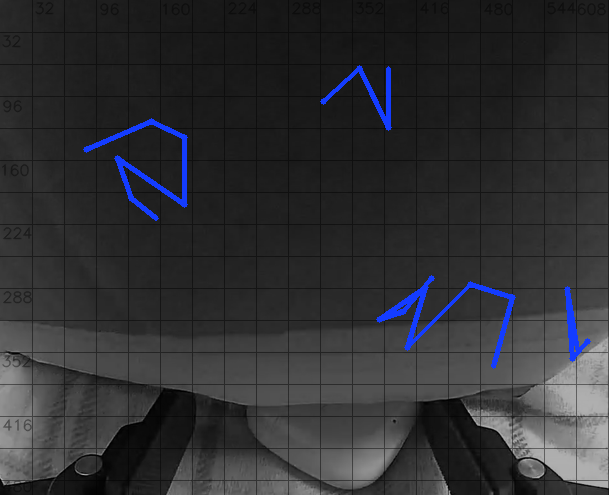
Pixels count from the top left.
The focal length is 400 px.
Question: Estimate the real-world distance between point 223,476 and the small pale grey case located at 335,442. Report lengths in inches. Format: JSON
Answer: {"value_in": 1.4}

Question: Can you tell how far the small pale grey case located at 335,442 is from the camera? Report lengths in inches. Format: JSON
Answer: {"value_in": 3.7}

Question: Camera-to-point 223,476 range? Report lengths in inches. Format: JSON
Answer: {"value_in": 3.9}

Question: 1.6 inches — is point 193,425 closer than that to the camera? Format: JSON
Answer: {"value": false}

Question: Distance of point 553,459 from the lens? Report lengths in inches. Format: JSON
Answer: {"value_in": 3.5}

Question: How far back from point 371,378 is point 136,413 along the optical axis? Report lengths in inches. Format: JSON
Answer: {"value_in": 1.7}

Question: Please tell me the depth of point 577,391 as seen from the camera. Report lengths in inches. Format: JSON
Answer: {"value_in": 3.6}

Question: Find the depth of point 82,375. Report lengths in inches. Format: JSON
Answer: {"value_in": 4.5}

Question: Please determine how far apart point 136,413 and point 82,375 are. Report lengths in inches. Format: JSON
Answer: {"value_in": 1.0}

